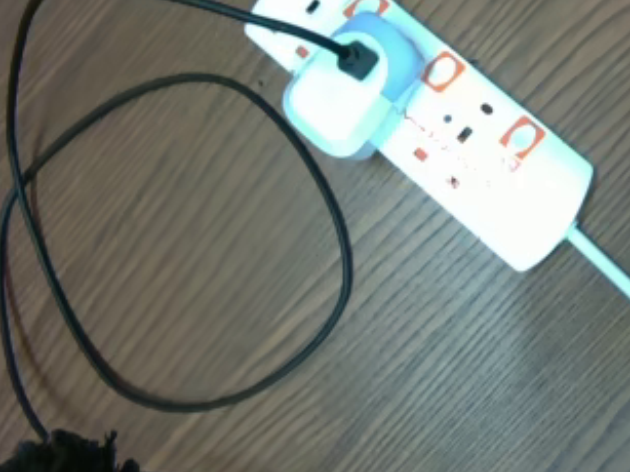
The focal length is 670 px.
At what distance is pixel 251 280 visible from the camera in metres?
0.404

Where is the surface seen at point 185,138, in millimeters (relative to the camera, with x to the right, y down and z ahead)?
(-75, -58, 418)

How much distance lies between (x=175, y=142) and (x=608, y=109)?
9.94 inches

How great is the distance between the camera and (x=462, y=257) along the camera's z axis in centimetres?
35.8

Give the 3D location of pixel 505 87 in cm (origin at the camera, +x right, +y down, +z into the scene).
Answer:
(10.4, -8.1, 34.9)

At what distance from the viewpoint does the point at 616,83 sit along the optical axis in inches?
12.89

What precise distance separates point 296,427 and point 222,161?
0.162 m

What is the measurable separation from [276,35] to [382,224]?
0.387 feet

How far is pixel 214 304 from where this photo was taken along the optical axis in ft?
1.353

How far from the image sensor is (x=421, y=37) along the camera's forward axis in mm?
345

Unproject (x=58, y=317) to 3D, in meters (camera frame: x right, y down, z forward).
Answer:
(-0.156, 0.050, 0.451)

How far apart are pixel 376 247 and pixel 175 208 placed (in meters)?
0.127

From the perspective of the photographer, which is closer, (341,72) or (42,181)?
(341,72)

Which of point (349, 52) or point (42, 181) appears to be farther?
point (42, 181)

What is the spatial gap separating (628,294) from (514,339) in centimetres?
6.5

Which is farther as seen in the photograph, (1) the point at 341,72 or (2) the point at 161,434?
(2) the point at 161,434

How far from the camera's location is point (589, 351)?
1.095ft

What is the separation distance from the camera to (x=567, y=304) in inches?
13.30

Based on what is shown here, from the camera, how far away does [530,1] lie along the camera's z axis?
0.343m

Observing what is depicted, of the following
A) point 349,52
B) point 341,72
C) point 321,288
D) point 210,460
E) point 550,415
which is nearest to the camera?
point 349,52

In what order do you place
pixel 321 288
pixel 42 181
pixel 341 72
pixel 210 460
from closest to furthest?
pixel 341 72 < pixel 321 288 < pixel 210 460 < pixel 42 181

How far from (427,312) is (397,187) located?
72mm

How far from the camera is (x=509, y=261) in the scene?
326 mm
